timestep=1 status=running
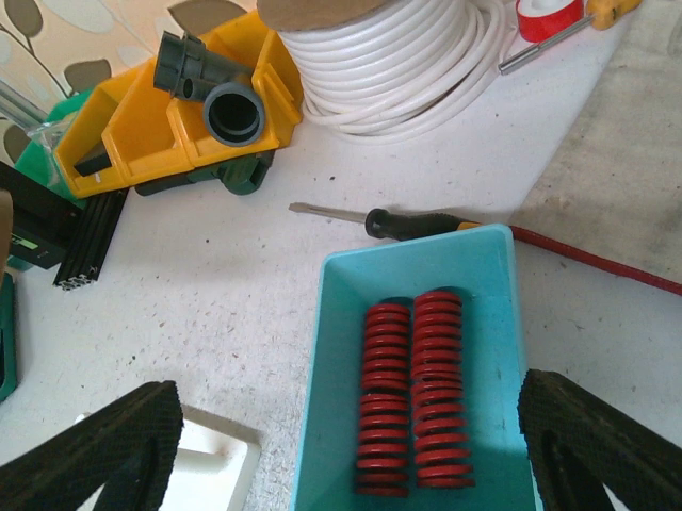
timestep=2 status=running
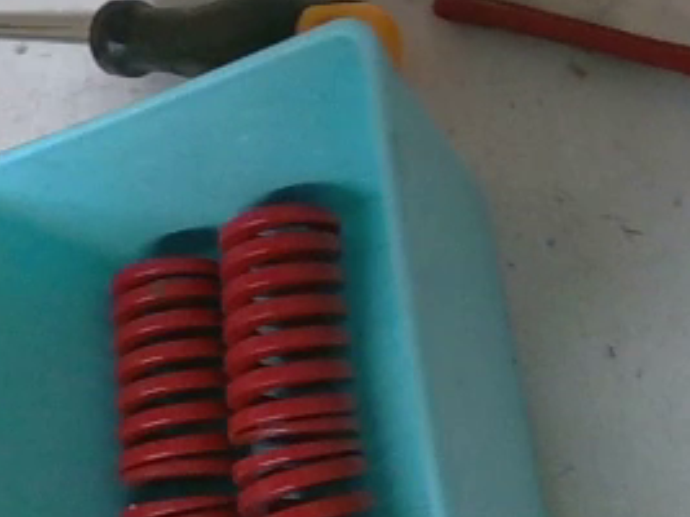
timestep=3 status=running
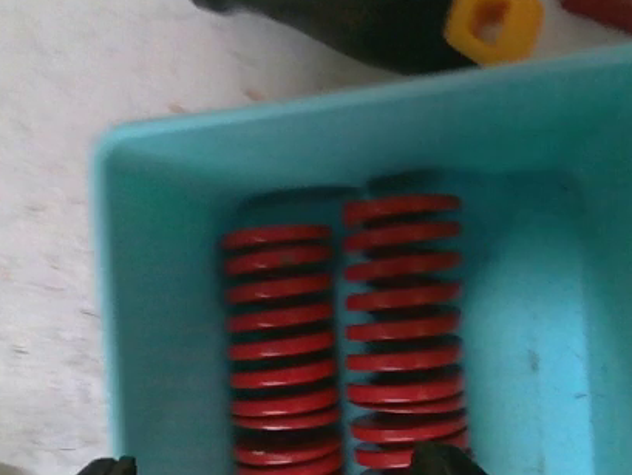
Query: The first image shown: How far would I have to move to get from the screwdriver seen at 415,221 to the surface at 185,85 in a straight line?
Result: About 0.264 m
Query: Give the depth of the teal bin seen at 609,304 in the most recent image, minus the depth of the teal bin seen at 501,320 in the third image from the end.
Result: -0.108 m
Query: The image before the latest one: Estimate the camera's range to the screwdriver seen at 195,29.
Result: About 0.264 m
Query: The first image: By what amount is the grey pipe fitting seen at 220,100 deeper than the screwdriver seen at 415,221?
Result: About 0.092 m
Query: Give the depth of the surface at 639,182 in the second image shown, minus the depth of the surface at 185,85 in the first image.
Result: -0.168 m
